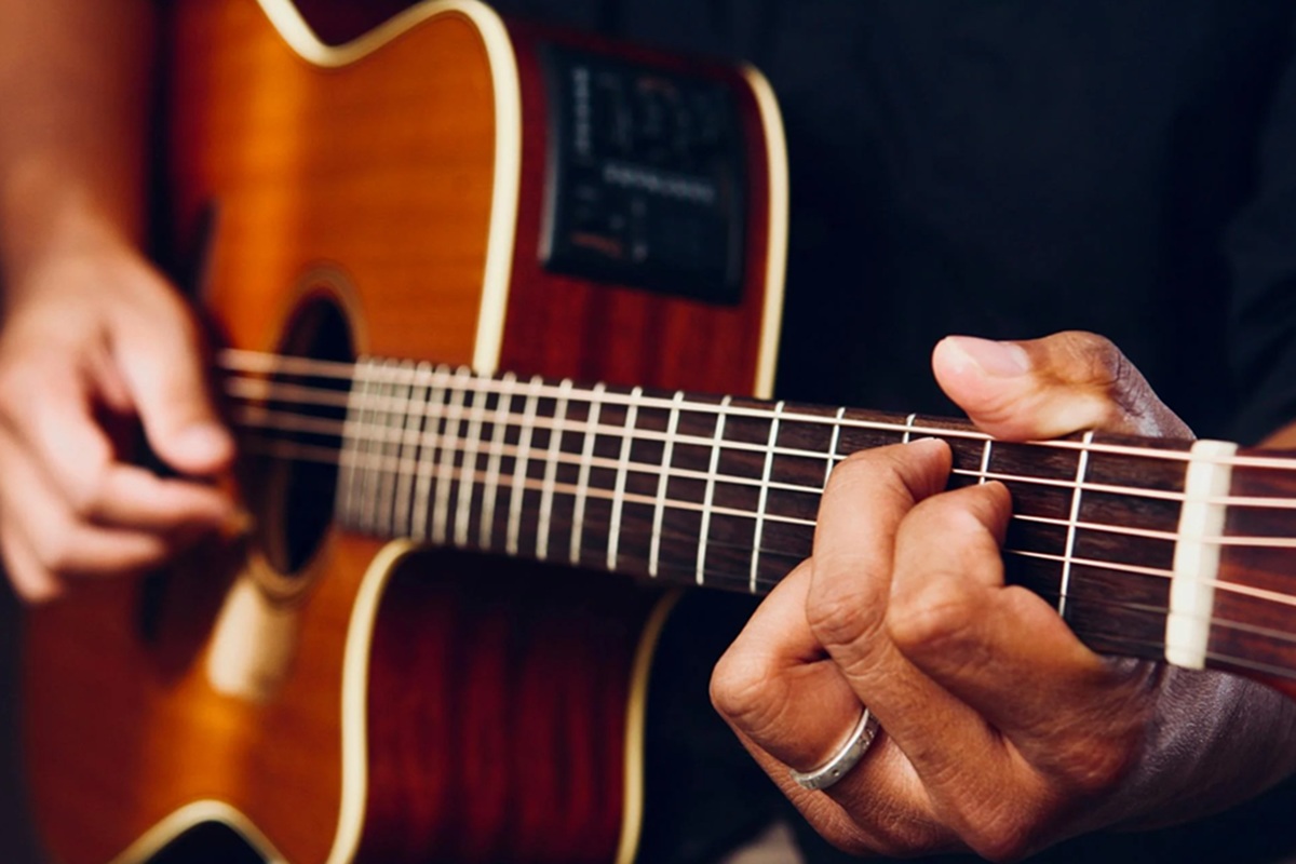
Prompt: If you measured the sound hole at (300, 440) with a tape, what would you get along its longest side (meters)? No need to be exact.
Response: Approximately 0.09 meters.

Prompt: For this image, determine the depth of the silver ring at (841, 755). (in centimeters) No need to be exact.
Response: Close to 46 centimeters.

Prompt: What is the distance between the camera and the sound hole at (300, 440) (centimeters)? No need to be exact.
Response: 65 centimeters.

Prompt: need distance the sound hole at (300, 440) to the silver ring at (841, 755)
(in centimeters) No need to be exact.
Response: Roughly 26 centimeters in a straight line.

